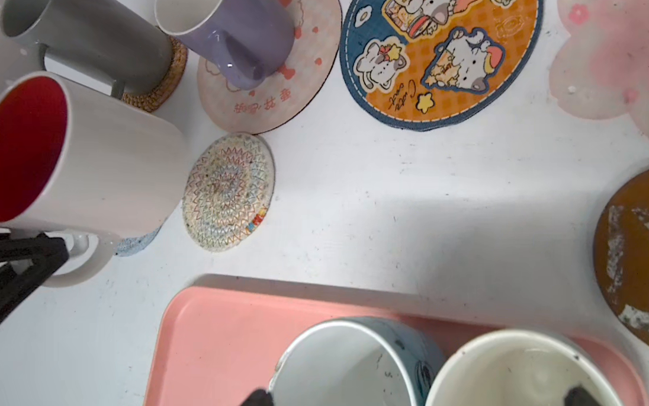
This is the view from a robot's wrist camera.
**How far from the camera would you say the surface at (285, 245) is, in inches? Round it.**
About 14 in

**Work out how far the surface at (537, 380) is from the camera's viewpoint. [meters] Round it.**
About 0.23 m

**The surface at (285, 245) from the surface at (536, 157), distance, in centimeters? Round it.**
About 22 cm

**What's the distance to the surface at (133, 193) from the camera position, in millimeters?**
About 280 mm

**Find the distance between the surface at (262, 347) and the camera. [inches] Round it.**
About 14 in

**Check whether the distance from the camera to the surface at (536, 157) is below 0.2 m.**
No

